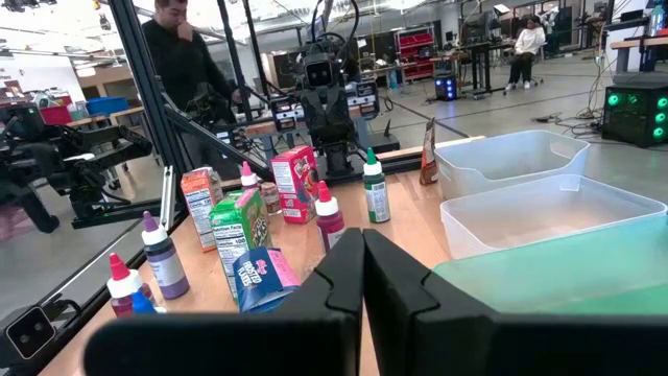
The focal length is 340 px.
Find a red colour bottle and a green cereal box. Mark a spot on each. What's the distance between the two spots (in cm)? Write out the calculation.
Red colour bottle: pixel (126, 283), depth ≈ 32.0 cm
Green cereal box: pixel (237, 217), depth ≈ 37.1 cm
Gap across the image ≈ 10.8 cm
Depth gap = 37.1 - 32.0 = 5.1 cm
Total distance = √(gap across the image² + depth gap²) = √(10.8² + 5.1²) = 11.9 cm
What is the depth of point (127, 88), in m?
4.050
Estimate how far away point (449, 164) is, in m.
0.528
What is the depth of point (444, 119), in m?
4.023
